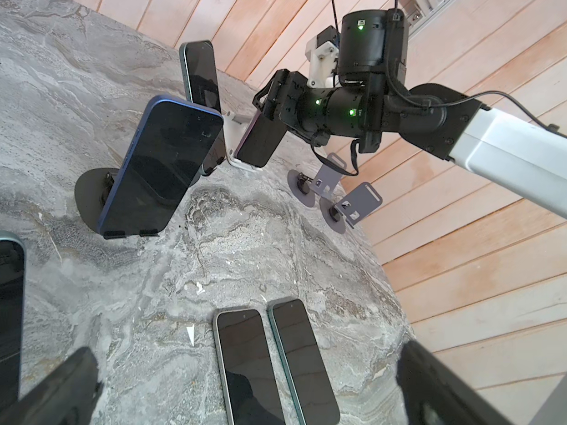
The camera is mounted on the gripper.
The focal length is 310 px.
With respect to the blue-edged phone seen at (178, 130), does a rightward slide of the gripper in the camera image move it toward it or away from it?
away from it
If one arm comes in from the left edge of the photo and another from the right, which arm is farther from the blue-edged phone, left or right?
right
